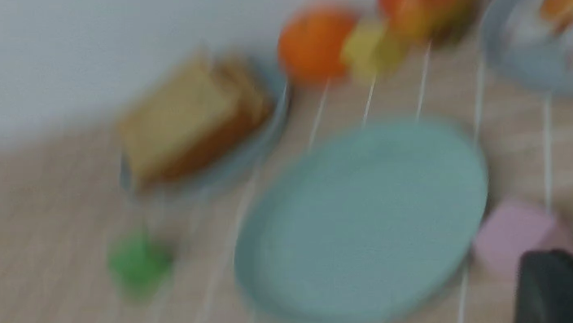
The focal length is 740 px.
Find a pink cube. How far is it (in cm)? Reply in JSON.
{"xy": [520, 229], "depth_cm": 38.8}
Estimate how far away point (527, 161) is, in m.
0.463
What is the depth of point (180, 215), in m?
0.607
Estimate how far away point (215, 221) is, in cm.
57.8
